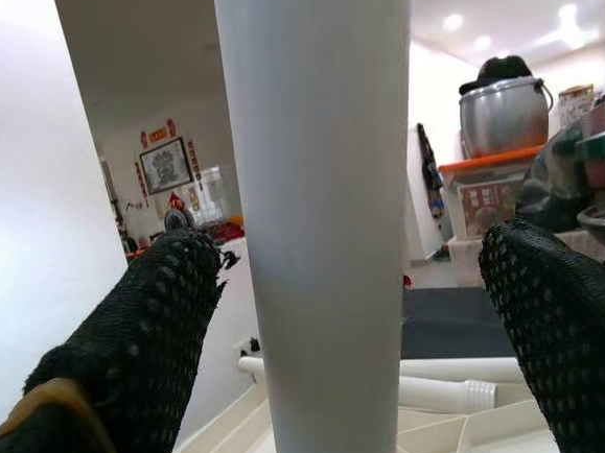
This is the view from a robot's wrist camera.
**distance camera the leg at pixel (325, 245)
I need it in cm. Format: JSON**
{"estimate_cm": 8.5}

**Depth estimate for the spot at (349, 340), please. I need it in cm. Format: JSON**
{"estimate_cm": 8.8}

**Guess how far the spot at (152, 359) is from the lens. I need it in cm. Format: JSON**
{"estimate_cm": 6.3}

**how far away is the spot at (598, 133) from the camera in this shot
I need it in cm. Format: JSON**
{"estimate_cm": 97.1}

